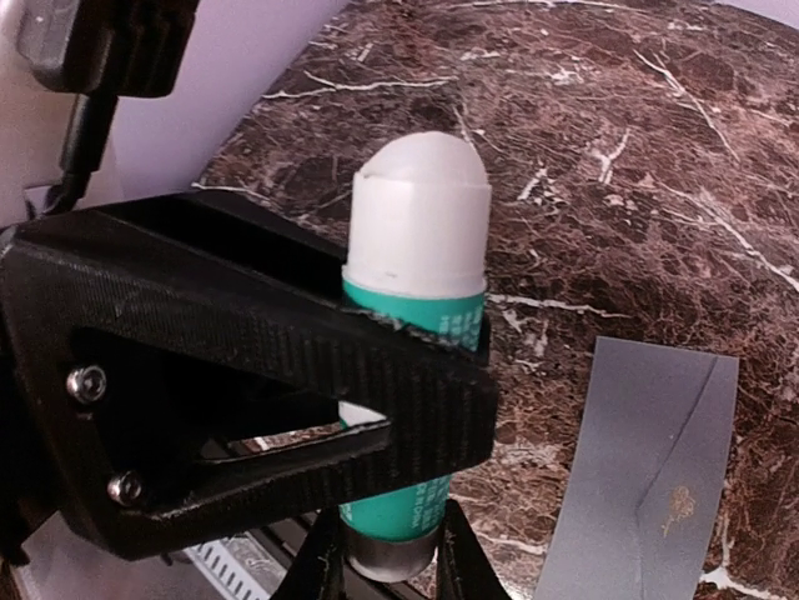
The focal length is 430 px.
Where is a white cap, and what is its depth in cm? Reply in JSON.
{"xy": [422, 190], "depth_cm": 5.1}
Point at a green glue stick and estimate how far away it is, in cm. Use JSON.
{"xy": [415, 269], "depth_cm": 5.6}
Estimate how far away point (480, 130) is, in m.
0.379
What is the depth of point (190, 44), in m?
0.463
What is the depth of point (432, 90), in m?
0.425
